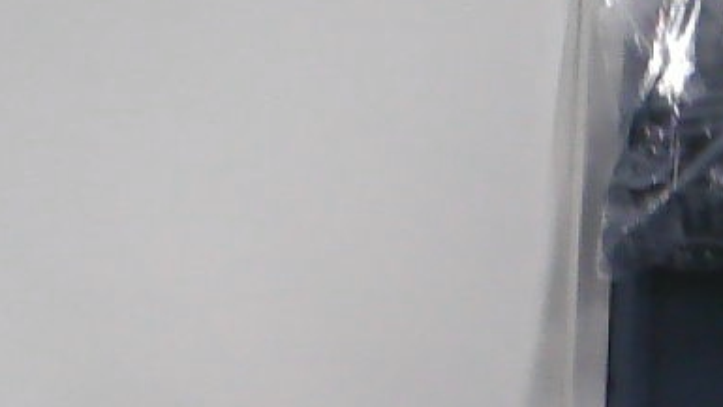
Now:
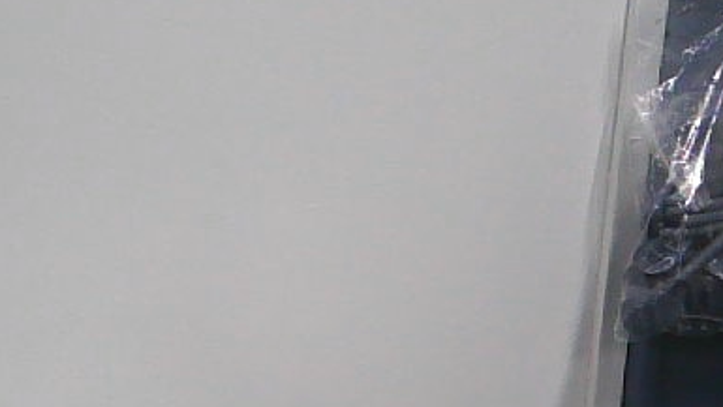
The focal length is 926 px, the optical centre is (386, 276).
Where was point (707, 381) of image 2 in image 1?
[709, 340]
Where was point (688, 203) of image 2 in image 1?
[678, 94]
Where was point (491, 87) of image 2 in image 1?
out of view
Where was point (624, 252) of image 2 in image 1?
[601, 173]
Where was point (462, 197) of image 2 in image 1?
[394, 116]
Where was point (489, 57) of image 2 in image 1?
out of view
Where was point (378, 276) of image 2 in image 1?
[291, 220]
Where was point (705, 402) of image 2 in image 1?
[708, 366]
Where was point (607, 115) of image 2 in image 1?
[568, 10]
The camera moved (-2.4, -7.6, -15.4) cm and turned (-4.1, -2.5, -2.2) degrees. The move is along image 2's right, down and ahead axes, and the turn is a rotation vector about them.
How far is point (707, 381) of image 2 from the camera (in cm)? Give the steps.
Same point in image 1: (709, 340)
Lens distortion: small
Corrected for the turn = (709, 340) rotated by (4.1, 2.5, 2.2) degrees = (753, 287)
Shift in y = 287 − 381 = -94 px
Pixels from centre = 287 − 276 = 11 px
Depth = (focal length × move down − pixels from centre × move ahead) / shift = (926 × (-7.6) − 11 × (-15.4)) / (-94) = (-7037.6 − (-169.4)) / (-94) = -6868.2 / (-94) = 73.1 cm
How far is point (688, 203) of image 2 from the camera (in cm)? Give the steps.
Same point in image 1: (678, 94)
Lens distortion: small
Corrected for the turn = (678, 94) rotated by (4.1, 2.5, 2.2) degrees = (737, 33)
Shift in y = 33 − 203 = -170 px
Pixels from centre = 33 − 276 = -243 px
Depth = (focal length × move down − pixels from centre × move ahead) / shift = (926 × (-7.6) − (-243) × (-15.4)) / (-170) = (-7037.6 − 3742.2) / (-170) = -10779.8 / (-170) = 63.4 cm
